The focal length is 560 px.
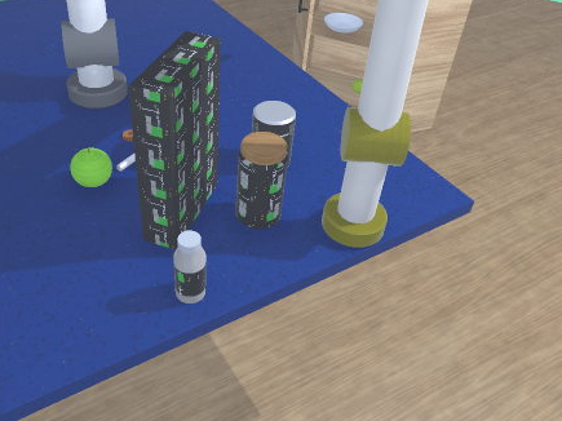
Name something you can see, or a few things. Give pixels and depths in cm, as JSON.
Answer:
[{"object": "bottle", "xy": [190, 267], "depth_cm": 72.3}, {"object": "jar", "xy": [261, 180], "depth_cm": 81.7}, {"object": "box", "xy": [176, 136], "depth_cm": 72.0}]

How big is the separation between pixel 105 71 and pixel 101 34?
0.264ft

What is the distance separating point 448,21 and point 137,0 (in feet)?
3.650

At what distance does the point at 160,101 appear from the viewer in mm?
670

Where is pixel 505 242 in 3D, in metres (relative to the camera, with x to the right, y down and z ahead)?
(0.735, 0.102, 1.884)

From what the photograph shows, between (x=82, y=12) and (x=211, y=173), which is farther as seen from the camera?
(x=82, y=12)

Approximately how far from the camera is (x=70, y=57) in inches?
40.55

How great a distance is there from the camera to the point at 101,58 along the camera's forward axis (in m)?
1.050

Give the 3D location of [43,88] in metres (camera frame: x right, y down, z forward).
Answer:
(-0.500, -0.257, 1.143)

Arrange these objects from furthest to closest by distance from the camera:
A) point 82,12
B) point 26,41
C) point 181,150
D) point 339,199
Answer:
point 26,41 → point 82,12 → point 339,199 → point 181,150

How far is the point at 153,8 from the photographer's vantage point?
4.863 ft

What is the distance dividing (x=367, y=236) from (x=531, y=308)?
1043 millimetres

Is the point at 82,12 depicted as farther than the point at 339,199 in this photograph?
Yes

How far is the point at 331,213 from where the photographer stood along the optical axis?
0.884 meters

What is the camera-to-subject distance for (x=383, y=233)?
0.895 m

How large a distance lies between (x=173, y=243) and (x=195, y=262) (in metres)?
0.123

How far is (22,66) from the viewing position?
1.201m

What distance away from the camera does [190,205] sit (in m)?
0.854
